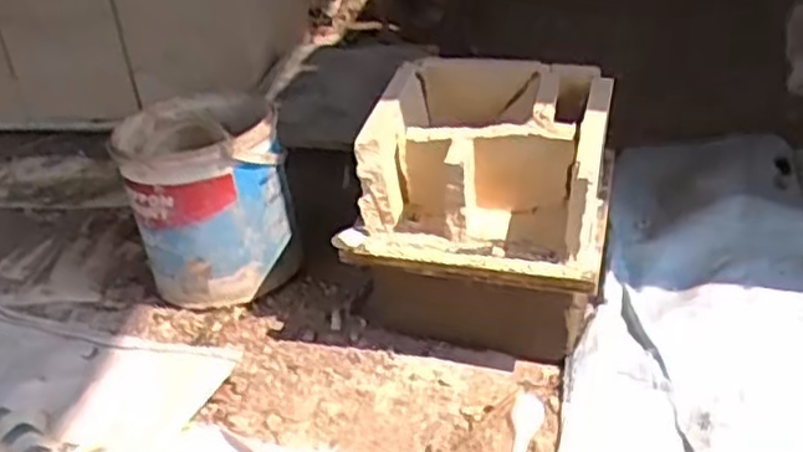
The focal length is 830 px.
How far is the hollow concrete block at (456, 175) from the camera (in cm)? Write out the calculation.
Edges: (356, 175), (611, 175)
True size ≈ 25.3 cm
Size in the image = 611 − 356 = 255 px
Distance from the camera = focal length × true size / size in the image = 830 × 25.3 / 255 = 82.3 cm
